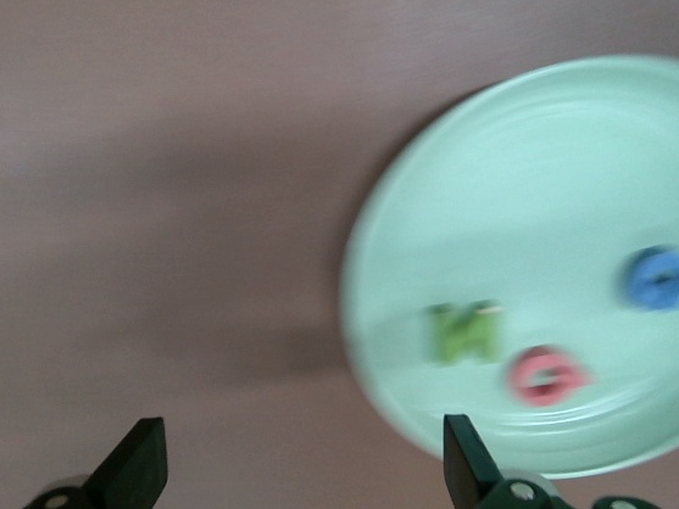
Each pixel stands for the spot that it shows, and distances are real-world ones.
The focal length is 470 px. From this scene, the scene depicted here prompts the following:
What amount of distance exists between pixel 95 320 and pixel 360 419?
14.9cm

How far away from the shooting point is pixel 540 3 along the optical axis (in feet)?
0.630

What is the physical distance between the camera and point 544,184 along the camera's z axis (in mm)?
213

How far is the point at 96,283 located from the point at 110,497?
14.4 cm

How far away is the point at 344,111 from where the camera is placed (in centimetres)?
20.6

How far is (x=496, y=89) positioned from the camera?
0.178 m

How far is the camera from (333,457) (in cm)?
26.6

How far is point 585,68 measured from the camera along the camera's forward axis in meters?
0.177

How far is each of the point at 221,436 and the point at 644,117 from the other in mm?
261

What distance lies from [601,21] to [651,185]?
75 millimetres

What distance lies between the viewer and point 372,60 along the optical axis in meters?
0.200

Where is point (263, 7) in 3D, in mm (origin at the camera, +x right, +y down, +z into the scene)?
(-31, -102, 194)

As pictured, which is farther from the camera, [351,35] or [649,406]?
[649,406]

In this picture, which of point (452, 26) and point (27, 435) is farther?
point (27, 435)

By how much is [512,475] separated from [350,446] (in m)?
0.085

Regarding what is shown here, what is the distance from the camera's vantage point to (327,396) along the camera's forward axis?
0.253 m

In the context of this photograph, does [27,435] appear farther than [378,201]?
Yes

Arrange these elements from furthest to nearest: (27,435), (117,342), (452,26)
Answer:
1. (27,435)
2. (117,342)
3. (452,26)

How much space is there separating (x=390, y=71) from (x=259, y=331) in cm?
13.9

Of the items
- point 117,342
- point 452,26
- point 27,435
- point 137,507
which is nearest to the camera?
point 137,507

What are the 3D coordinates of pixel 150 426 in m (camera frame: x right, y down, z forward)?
(-0.056, 0.051, 0.138)

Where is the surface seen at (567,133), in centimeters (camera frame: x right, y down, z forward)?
(9.9, -5.3, 20.5)

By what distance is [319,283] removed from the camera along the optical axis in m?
0.232
